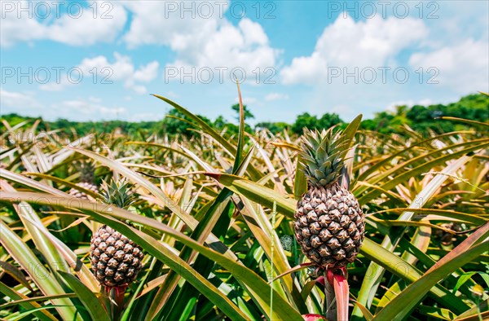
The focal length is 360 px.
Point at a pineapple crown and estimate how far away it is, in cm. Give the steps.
Pixel: (323, 156)
Edges: (319, 186), (326, 130)
Size in the image = sqrt((326 - 319)^2 + (186 - 130)^2) = 56 px
True size ≈ 9.6 cm
Distance = focal length * true size / size in the image = 360 * 9.6 / 56 = 61.7 cm
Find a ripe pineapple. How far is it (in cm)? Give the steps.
Pixel: (327, 204)
Edges: (320, 132), (333, 267)
Size in the image = sqrt((333 - 320)^2 + (267 - 132)^2) = 136 px
True size ≈ 22.7 cm
Distance = focal length * true size / size in the image = 360 * 22.7 / 136 = 60.1 cm
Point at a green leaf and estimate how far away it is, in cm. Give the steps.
Pixel: (257, 192)
Edges: (205, 173), (294, 209)
Size in the image = sqrt((294 - 205)^2 + (209 - 173)^2) = 96 px
True size ≈ 18.7 cm
Distance = focal length * true size / size in the image = 360 * 18.7 / 96 = 70.1 cm
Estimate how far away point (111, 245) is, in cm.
69.1
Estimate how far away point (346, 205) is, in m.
0.59
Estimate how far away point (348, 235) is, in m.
0.59
